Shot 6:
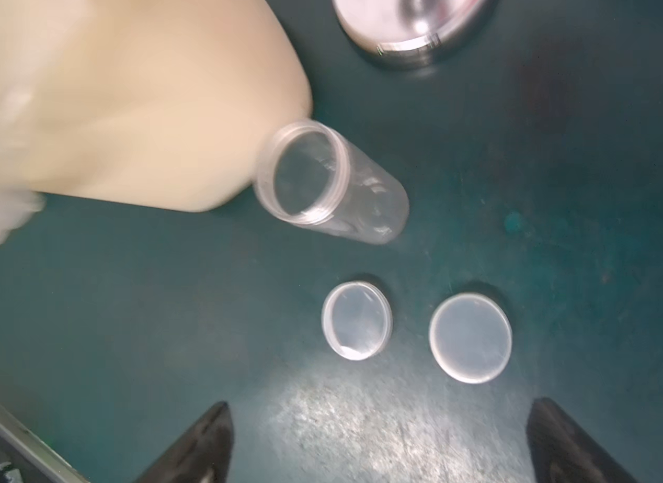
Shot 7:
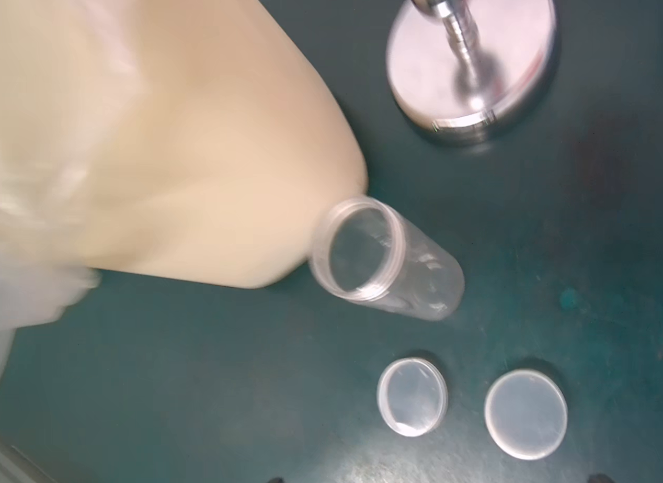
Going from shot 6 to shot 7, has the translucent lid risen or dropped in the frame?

dropped

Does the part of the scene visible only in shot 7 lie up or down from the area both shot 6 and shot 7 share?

up

